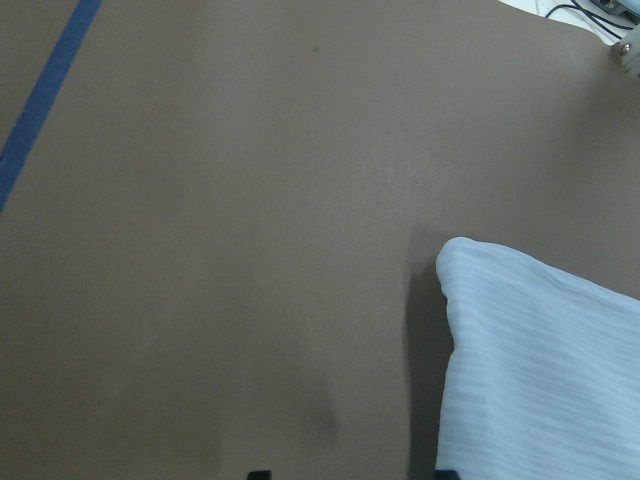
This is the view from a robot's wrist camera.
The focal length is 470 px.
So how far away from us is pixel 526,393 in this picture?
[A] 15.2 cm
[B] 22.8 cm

[B] 22.8 cm

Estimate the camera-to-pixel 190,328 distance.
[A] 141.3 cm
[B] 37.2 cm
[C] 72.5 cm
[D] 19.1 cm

[D] 19.1 cm

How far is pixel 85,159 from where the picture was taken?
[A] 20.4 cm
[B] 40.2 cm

[A] 20.4 cm

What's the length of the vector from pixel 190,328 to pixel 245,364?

2.7 cm

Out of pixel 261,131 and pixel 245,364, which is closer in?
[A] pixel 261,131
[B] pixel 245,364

[B] pixel 245,364

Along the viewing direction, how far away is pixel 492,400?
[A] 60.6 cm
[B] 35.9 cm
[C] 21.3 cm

[C] 21.3 cm

